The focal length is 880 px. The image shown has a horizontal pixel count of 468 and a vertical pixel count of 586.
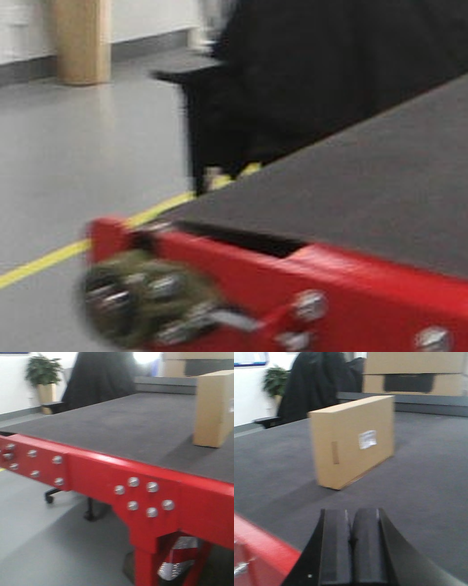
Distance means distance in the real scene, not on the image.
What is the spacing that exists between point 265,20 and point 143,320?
49.25 inches

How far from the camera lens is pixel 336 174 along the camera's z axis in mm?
677

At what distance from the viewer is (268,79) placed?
5.616 ft

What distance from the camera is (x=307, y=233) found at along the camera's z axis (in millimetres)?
562

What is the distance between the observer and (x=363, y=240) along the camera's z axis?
54.6 centimetres

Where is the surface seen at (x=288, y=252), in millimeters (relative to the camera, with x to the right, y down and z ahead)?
(33, 47, 540)

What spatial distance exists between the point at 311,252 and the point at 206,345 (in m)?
0.083

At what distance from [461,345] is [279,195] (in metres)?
0.215

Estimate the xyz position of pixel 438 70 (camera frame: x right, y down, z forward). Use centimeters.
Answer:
(34.4, -17.8, 147.3)

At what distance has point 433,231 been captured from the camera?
0.562 meters

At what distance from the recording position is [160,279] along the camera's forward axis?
520 mm

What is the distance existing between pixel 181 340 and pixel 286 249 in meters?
0.086

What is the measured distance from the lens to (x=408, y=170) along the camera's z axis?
2.228 ft

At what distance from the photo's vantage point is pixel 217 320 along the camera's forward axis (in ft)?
1.701

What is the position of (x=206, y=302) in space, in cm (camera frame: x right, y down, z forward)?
(-1.6, 7.4, 52.1)

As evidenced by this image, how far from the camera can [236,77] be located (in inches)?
68.83
